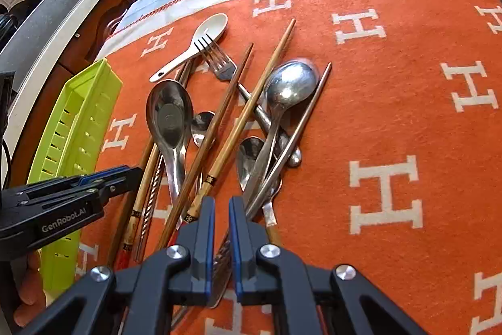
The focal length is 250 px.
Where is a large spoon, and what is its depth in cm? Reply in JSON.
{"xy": [169, 105], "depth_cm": 20.7}
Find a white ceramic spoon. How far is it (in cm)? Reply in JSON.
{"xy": [214, 25], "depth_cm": 26.4}
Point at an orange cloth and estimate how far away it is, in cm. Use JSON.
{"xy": [386, 105], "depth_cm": 14.0}
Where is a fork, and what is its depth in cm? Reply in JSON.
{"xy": [216, 58], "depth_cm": 24.4}
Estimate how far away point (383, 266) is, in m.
0.100
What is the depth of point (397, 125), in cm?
13.1
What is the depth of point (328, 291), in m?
0.064
